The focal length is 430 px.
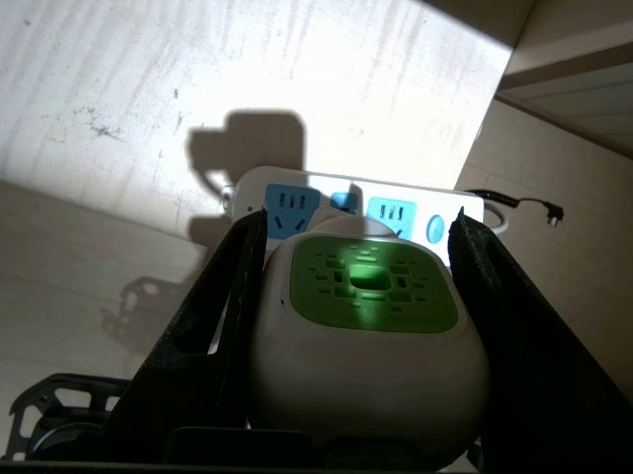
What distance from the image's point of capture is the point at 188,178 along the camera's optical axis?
0.293 m

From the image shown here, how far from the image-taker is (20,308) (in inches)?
40.35

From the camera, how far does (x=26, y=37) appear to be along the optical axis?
26.1 centimetres

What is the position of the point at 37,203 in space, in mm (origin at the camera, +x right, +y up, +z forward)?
(-639, 78, 986)

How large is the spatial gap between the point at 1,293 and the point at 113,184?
3.152ft

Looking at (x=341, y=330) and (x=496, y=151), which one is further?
(x=496, y=151)

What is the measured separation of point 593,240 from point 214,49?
4.100 feet

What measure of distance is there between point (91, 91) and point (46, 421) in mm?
336

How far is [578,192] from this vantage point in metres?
1.151

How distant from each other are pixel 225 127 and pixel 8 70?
13.2 centimetres

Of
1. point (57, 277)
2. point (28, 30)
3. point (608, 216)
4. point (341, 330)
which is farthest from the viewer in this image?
point (608, 216)

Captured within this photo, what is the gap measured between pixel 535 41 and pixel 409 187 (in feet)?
0.428

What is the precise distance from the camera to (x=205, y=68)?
0.924ft

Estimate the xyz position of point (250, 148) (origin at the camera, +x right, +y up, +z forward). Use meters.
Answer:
(-0.045, 0.061, 0.295)

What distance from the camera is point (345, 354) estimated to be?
2.99 inches

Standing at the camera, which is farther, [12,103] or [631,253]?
[631,253]

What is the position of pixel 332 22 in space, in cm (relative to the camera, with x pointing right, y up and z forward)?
(1.1, 14.5, 29.1)

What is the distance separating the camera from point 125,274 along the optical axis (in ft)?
3.452

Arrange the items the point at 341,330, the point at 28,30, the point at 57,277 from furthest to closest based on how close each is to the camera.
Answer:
the point at 57,277 → the point at 28,30 → the point at 341,330

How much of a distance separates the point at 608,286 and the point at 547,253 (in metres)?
0.242

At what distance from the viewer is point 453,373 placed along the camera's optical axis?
0.077 metres

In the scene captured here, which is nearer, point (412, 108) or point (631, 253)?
point (412, 108)

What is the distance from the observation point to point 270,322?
0.269 feet
